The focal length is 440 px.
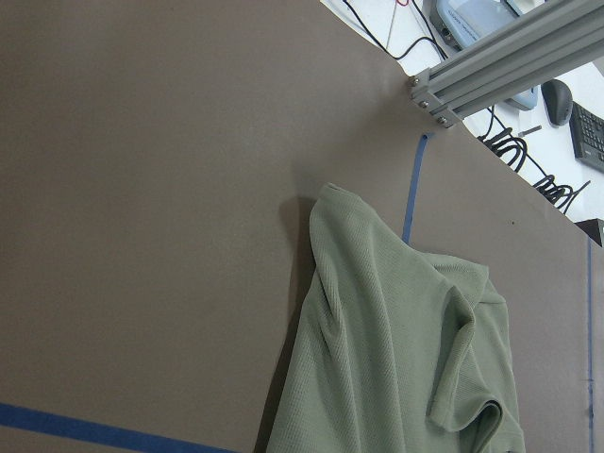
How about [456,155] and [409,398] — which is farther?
[456,155]

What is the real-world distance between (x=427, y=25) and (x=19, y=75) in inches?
25.72

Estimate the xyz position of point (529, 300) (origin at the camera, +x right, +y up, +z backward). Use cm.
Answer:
(28.5, -9.0, -55.0)

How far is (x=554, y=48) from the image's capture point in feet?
1.240

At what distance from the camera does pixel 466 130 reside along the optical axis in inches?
21.16

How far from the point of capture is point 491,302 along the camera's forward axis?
497mm

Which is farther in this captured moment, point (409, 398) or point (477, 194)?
point (477, 194)

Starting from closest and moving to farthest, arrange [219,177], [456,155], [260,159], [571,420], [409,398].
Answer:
[219,177], [260,159], [409,398], [456,155], [571,420]

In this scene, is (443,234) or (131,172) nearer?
(131,172)

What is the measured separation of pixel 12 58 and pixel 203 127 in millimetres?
120

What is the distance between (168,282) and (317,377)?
13.5 cm

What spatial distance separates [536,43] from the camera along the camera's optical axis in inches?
15.02

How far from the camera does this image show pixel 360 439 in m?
0.348

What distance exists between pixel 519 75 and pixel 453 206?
0.484ft

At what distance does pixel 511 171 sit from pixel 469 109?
6.44 inches

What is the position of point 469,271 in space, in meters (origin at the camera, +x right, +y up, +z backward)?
(0.183, -0.046, -0.482)

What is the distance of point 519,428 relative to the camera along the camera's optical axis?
478mm

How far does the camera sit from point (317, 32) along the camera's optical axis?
0.414m

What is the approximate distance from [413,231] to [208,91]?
0.786 feet

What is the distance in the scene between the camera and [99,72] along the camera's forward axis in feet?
0.931

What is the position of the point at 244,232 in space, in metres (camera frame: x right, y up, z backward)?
(-0.043, -0.003, -0.324)

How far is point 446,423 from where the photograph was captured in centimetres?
40.9

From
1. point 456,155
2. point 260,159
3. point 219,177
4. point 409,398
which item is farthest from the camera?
point 456,155
